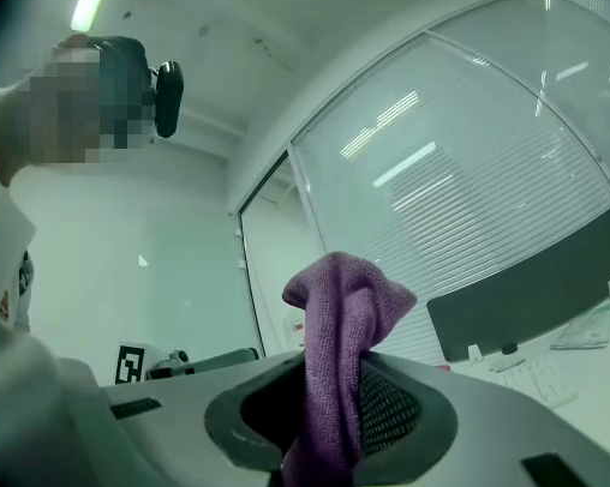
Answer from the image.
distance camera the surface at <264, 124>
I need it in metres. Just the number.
1.80

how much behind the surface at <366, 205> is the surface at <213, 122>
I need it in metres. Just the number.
1.19

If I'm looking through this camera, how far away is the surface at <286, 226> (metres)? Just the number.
1.53

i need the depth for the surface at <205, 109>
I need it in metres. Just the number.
1.97

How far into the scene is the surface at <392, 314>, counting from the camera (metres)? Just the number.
0.10

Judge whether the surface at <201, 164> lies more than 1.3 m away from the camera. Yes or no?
Yes.

